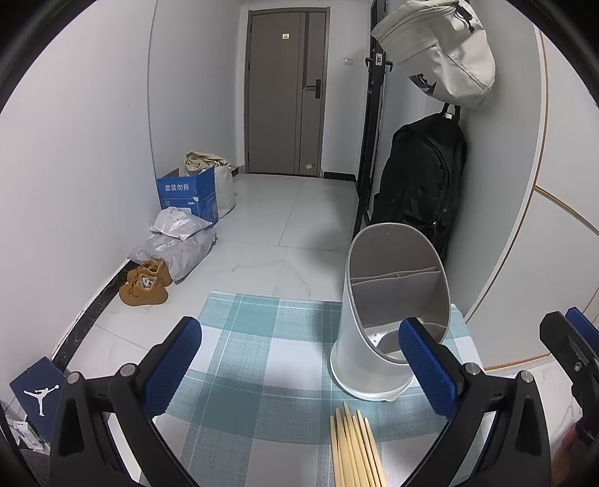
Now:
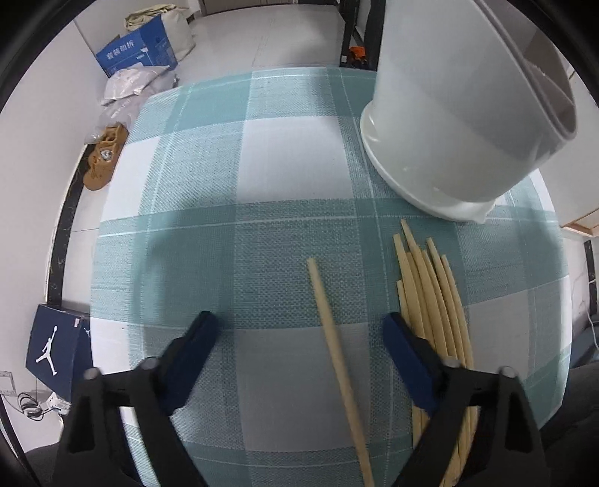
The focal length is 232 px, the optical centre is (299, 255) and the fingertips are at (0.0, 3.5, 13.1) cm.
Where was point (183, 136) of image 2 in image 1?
[236, 337]
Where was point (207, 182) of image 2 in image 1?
[249, 370]
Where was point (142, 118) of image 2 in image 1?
[208, 309]
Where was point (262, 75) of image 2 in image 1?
[285, 304]
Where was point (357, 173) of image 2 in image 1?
[325, 377]
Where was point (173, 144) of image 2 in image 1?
[230, 339]
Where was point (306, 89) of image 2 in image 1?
[308, 320]
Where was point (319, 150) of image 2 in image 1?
[308, 362]
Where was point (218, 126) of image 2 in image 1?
[257, 337]
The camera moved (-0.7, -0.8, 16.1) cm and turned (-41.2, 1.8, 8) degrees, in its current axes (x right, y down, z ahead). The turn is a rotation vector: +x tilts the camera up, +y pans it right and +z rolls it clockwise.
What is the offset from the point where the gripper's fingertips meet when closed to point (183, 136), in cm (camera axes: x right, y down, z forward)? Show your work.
In image 1: (236, 337)
Lens distortion: too large to triangulate
Depth ≈ 15.0 cm
Right of the camera ≈ -9.2 cm
Down from the camera ≈ -9.4 cm
Offset = (right, down, depth) - fingertips = (-9.2, -9.4, 15.0) - (0.0, 3.5, 13.1) = (-9.2, -12.9, 1.9) cm
Is that point where the fingertips would close? no
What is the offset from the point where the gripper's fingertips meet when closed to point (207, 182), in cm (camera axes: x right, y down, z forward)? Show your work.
In image 1: (249, 370)
Lens distortion: too large to triangulate
Depth ≈ 13.8 cm
Right of the camera ≈ -6.0 cm
Down from the camera ≈ -4.7 cm
Offset = (right, down, depth) - fingertips = (-6.0, -4.7, 13.8) - (0.0, 3.5, 13.1) = (-6.0, -8.2, 0.7) cm
Is that point where the fingertips would close? no
